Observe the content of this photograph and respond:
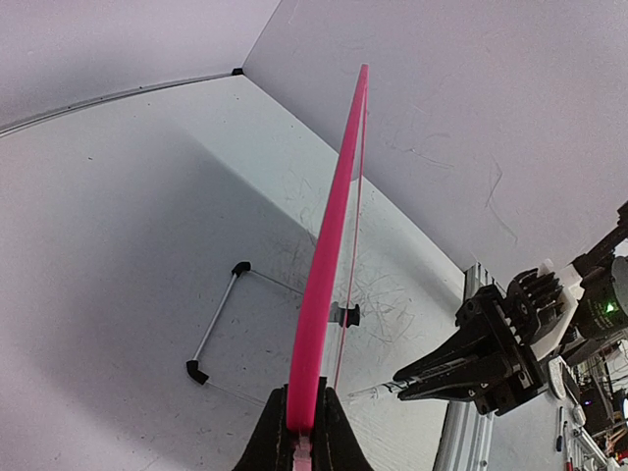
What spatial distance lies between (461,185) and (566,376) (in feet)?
2.172

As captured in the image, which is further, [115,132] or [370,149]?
[370,149]

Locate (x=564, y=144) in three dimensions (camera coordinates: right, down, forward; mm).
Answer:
(523, -171, 519)

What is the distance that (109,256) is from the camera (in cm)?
30.5

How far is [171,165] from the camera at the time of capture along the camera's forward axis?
0.432m

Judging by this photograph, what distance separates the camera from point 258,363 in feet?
1.070

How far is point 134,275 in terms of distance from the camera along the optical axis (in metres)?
0.311

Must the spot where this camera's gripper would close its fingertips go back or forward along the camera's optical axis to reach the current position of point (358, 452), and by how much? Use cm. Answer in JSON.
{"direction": "back", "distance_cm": 3.4}

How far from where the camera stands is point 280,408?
3.03 inches

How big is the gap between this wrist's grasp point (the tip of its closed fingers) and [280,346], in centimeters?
27.2

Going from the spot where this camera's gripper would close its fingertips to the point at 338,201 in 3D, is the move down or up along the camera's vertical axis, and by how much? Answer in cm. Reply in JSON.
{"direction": "up", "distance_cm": 6.0}

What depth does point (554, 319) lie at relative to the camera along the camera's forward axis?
0.146 meters

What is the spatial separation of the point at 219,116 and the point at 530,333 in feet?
1.852

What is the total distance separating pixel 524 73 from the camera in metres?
0.503

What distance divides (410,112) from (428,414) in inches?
22.11

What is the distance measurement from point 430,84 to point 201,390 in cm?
64.9

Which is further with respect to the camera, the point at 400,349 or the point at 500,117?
the point at 500,117

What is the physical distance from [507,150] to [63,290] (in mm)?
754

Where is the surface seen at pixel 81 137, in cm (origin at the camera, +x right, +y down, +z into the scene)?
(-30.2, -12.3, 37.0)

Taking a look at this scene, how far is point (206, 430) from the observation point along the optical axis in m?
0.254

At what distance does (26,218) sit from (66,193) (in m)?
0.058

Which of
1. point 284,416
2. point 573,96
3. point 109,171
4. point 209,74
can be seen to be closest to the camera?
point 284,416

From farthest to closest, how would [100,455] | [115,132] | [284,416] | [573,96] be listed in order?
1. [573,96]
2. [115,132]
3. [100,455]
4. [284,416]

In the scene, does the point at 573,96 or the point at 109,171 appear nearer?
the point at 109,171

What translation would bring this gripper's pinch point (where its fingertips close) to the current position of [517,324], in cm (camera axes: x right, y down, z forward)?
(13.8, 1.0, 8.9)

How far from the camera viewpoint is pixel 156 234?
0.355 meters

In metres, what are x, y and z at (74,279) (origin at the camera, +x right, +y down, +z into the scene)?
(-0.224, 0.048, 0.268)
